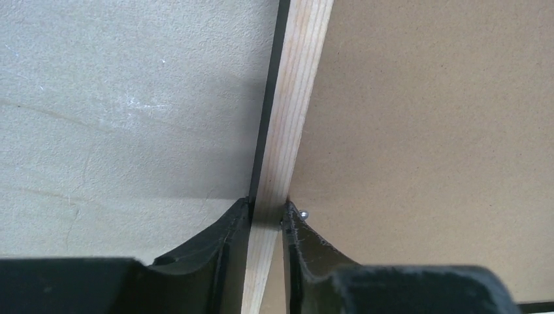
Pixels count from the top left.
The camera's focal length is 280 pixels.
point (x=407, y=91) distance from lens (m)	0.137
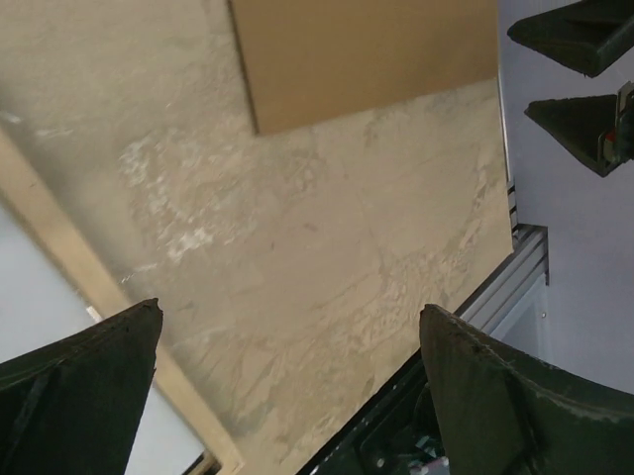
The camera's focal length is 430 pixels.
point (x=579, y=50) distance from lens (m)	0.258
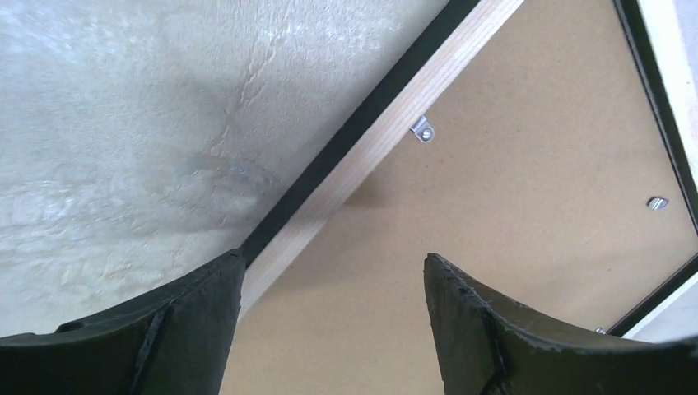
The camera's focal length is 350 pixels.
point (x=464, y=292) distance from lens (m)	0.098
